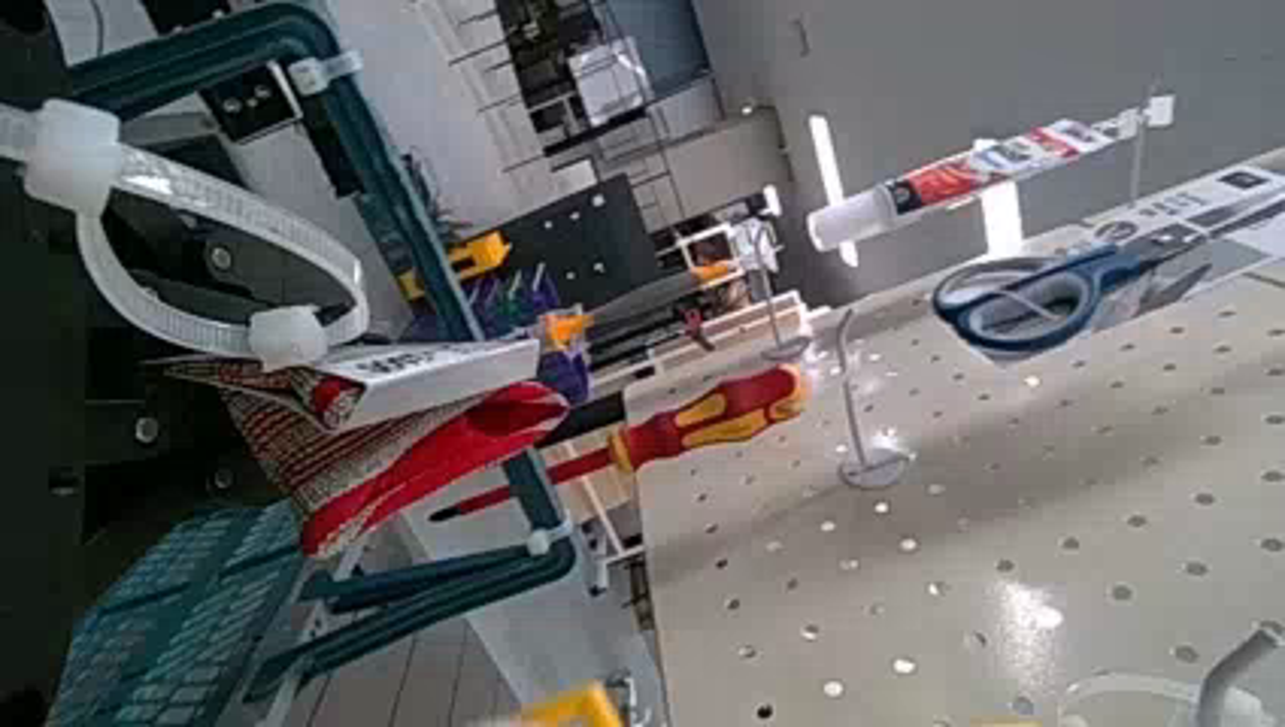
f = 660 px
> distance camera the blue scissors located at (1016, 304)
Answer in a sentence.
The depth is 30.2 centimetres.
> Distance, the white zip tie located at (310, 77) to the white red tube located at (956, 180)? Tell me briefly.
Around 42.0 centimetres, point to point.
